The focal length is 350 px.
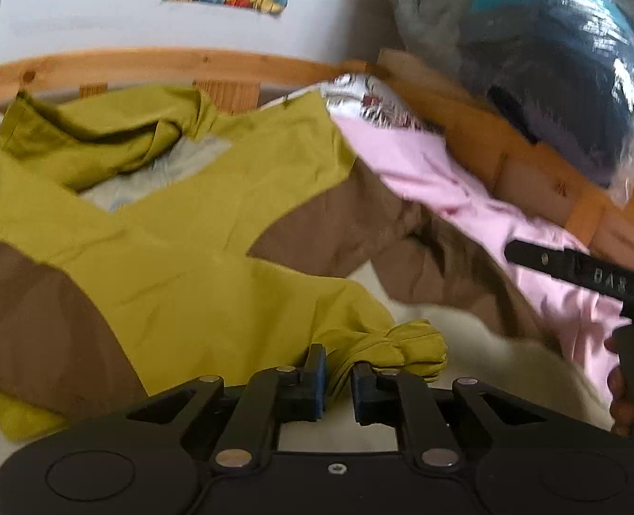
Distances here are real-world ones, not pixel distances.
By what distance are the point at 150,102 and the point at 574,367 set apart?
21.11 inches

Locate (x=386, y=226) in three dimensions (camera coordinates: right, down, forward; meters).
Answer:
(0.073, -0.033, 0.368)

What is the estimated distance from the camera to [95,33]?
1.271 feet

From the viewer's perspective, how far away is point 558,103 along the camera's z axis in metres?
0.328

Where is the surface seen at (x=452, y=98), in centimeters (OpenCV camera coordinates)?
(23.2, -28.3, 55.0)

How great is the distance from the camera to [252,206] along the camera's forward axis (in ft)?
1.136

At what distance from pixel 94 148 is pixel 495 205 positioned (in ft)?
1.605

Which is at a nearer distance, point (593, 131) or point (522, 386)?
point (522, 386)

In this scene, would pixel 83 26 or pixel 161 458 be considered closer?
pixel 161 458

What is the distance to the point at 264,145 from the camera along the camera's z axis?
0.396m

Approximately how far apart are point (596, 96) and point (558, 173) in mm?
157

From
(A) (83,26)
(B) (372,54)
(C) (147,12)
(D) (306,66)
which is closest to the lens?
(A) (83,26)

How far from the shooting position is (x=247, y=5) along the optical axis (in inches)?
20.02

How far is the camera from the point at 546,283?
0.315 metres

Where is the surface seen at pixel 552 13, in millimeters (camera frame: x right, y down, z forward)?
(283, -312, 292)

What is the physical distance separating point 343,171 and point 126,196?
0.245 m

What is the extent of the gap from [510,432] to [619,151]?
0.409m

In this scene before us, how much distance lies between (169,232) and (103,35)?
0.396 m

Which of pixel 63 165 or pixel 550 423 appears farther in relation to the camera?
pixel 63 165

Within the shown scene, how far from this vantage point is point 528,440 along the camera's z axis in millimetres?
57

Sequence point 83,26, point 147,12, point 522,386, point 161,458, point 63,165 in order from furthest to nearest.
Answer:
point 147,12, point 83,26, point 63,165, point 522,386, point 161,458

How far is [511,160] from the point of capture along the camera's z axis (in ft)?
1.619

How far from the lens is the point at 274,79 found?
0.556m
